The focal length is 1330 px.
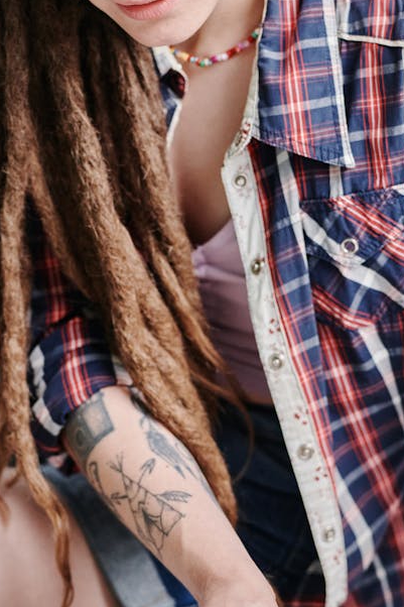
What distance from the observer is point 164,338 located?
127cm

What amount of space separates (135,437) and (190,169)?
286 mm

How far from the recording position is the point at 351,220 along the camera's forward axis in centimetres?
122

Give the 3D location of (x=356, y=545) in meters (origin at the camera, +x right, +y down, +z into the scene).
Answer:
(0.15, 0.24, 1.29)

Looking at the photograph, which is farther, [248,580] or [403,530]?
[403,530]

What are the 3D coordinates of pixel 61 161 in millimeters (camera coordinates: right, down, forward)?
(-135, -137, 1287)

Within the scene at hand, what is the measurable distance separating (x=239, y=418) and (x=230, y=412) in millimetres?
12

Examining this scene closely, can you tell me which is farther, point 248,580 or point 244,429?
point 244,429

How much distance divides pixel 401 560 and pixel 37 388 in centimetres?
42

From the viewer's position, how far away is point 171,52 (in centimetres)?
131

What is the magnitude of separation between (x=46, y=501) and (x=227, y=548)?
0.19m

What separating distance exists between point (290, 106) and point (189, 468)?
35 cm

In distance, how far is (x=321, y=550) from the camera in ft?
4.15

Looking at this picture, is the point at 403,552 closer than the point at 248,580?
No

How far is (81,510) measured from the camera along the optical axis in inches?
53.2

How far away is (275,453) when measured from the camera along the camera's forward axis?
4.50ft

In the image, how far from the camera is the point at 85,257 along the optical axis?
1292mm

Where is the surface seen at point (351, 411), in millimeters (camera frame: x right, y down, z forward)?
(145, 105, 1288)

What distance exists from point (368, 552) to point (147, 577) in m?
0.22

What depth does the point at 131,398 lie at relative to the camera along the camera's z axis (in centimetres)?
128

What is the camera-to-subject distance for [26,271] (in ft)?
4.27
